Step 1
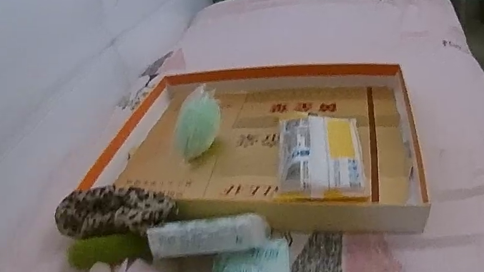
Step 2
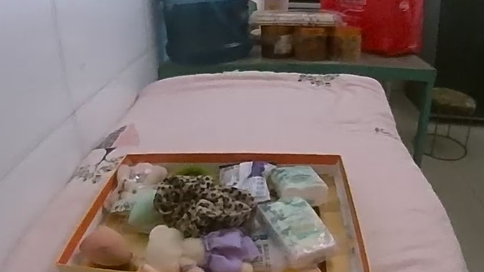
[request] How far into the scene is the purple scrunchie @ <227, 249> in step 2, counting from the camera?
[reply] 34.8 centimetres
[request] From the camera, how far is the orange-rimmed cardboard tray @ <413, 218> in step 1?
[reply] 25.4 centimetres
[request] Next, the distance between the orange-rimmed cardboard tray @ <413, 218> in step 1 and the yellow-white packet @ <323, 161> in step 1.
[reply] 9.2 centimetres
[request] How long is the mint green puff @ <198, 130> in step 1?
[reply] 7.5 centimetres
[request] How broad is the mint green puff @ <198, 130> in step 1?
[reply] 4.2 centimetres
